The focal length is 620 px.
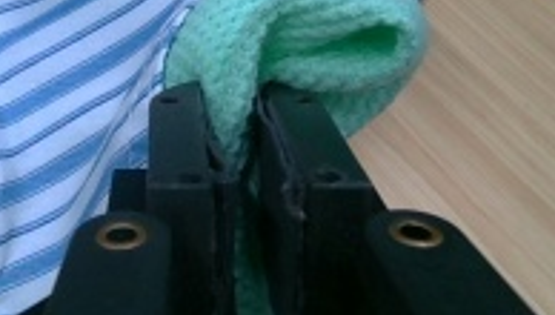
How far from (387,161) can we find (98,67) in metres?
0.250

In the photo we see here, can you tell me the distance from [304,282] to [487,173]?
31.1 cm

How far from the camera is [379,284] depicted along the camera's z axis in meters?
0.069

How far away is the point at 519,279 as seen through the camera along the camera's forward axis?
338mm

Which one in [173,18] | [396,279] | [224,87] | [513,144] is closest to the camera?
[396,279]

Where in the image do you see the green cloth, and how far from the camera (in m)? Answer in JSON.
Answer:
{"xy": [316, 7], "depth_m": 0.103}

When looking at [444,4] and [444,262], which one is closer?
[444,262]

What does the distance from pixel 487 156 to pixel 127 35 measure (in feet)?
0.937

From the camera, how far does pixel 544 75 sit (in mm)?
415

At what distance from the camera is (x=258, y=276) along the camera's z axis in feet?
0.317

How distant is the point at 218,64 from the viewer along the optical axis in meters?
0.103

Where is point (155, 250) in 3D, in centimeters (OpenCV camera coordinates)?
(-1.3, 1.0, 6.7)

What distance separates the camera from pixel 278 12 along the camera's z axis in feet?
0.336

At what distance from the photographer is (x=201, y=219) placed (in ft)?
0.249

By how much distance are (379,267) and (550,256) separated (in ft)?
1.015

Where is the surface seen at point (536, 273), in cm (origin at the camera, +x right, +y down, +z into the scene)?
(12.7, 5.6, 34.2)

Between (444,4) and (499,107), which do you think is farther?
(444,4)

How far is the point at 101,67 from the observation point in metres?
0.131
